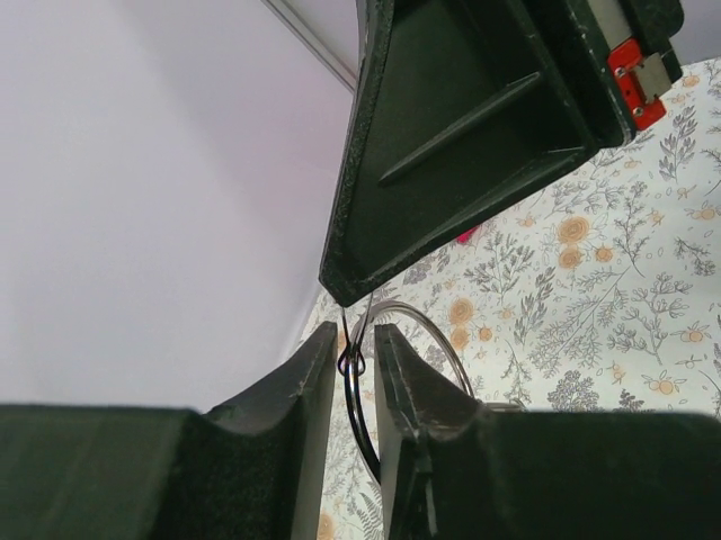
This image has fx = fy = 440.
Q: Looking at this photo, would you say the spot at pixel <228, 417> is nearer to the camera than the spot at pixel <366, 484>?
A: Yes
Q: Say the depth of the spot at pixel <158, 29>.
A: About 66.9 centimetres
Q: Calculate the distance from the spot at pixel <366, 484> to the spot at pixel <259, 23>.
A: About 78.4 centimetres
